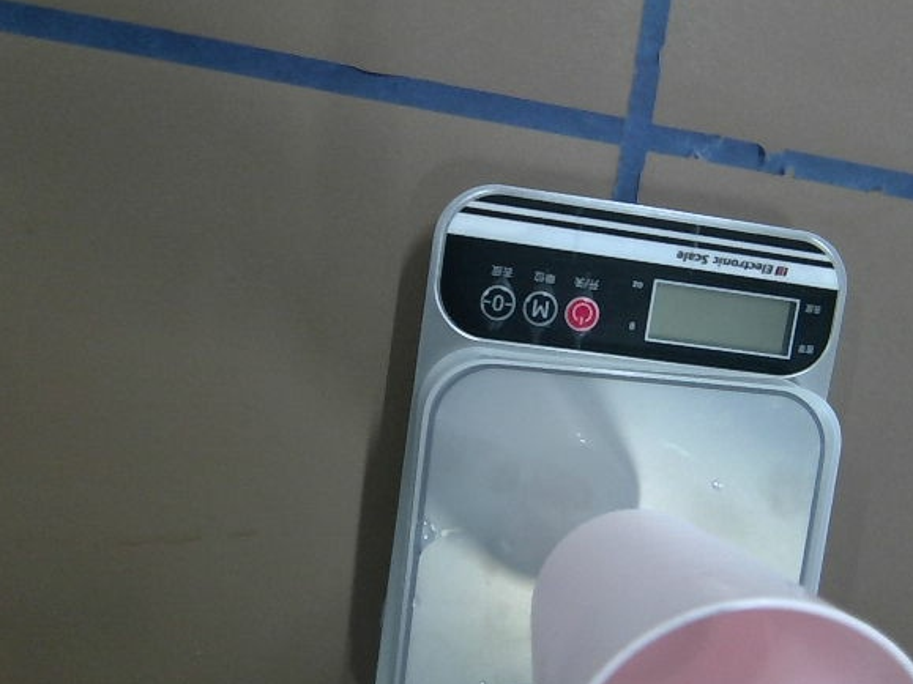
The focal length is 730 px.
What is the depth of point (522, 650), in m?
0.246
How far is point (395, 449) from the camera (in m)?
0.269
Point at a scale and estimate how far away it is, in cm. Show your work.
Pixel: (623, 353)
Endpoints: (407, 446), (829, 501)
Apparent span = √((829 − 407)² + (501 − 446)²) = 426 px
Real span ≈ 14.7 cm
Distance = focal length × real span ÷ apparent span = 730 × 14.7 ÷ 426 = 25.2 cm
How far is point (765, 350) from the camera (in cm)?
26.1
